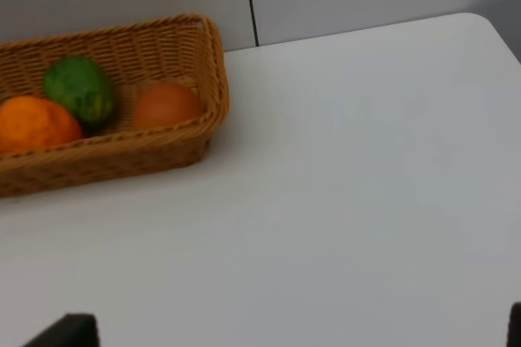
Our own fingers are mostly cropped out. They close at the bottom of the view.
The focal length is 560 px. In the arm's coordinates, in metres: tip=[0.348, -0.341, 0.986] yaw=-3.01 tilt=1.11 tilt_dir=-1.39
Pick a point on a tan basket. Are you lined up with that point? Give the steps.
Tan basket: at (108, 152)
Where the gripper would land if lowered vertically: below the image
Gap right in the image ≈ -0.175 m
Gap up in the image ≈ 0.287 m
Image right, in the arm's axes = (cos(yaw), sin(yaw)) = (cos(-3.01), sin(-3.01)) = (-0.991, -0.131)
Image up, in the arm's axes = (-sin(yaw), cos(yaw)) = (0.131, -0.991)
Move = gap right * image right + gap up * image up = -0.175 * (-0.991, -0.131) + 0.287 * (0.131, -0.991) = (0.211, -0.261) m
Goal = tip + move = (0.348, -0.341) + (0.211, -0.261) = (0.559, -0.602) m
Distance to move = sqrt(0.211^2 + (-0.261)^2) = 0.336 m
Lined up (within 0.02 m)? 0.336 >= 0.02, so no
